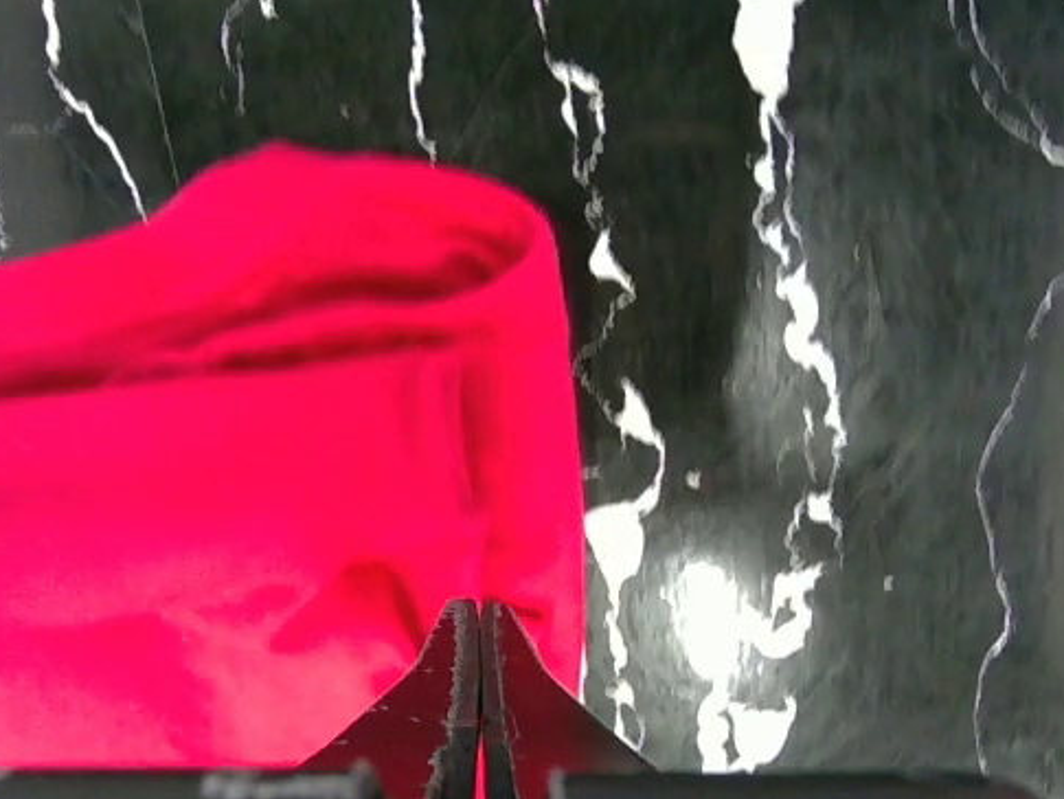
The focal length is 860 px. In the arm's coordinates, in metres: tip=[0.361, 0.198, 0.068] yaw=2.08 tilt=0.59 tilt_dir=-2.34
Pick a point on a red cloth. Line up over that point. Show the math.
Red cloth: pixel (152, 490)
Where the gripper would land: (517, 547)
Error right in the image ~ -0.081 m
Error up in the image ~ 0.011 m
Image right, in the arm's axes = (cos(yaw), sin(yaw)) = (cos(2.08), sin(2.08)) = (-0.487, 0.873)
Image up, in the arm's axes = (-sin(yaw), cos(yaw)) = (-0.873, -0.487)
Move = error right * image right + error up * image up = -0.081 * (-0.487, 0.873) + 0.011 * (-0.873, -0.487) = (0.030, -0.076) m
Goal = tip + move = (0.361, 0.198) + (0.030, -0.076) = (0.391, 0.122) m
Length of the move = sqrt(0.030**2 + (-0.076)**2) = 0.082 m
Lined up already (within 0.02 m)? 0.082 >= 0.02, so no
